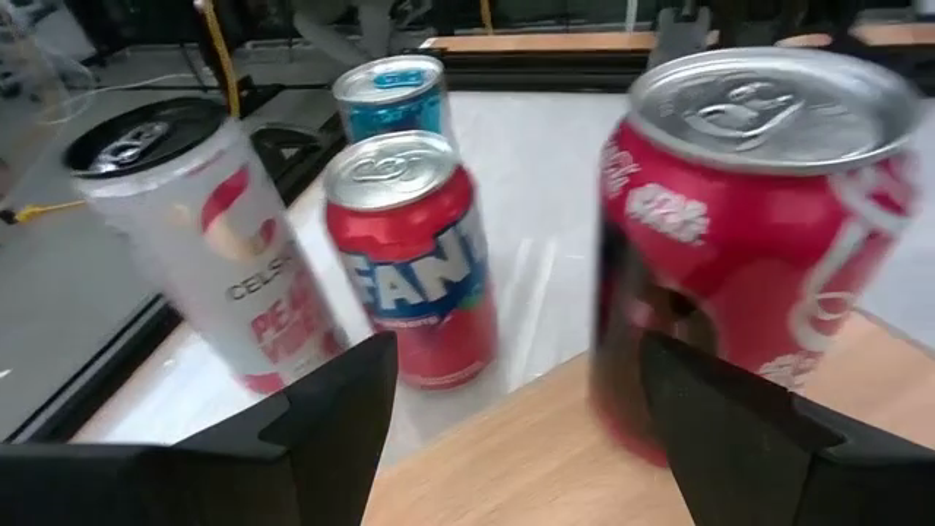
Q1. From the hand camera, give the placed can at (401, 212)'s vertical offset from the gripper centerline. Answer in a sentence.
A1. Go 1.5 centimeters up.

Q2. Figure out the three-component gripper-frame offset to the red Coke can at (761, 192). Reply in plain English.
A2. 4.9 centimeters right, 3.7 centimeters up and 0.1 centimeters back, relative to the hand.

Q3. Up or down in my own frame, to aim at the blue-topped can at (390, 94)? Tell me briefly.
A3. In the picture, up.

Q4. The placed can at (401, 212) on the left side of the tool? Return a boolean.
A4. True

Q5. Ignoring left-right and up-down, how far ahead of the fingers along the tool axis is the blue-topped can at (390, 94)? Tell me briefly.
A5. About 13.3 centimeters, forward only.

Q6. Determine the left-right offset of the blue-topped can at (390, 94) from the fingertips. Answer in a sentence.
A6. I'd say 4.7 centimeters left.

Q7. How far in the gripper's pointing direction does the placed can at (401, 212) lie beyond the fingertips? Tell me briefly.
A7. Still 7.3 centimeters.

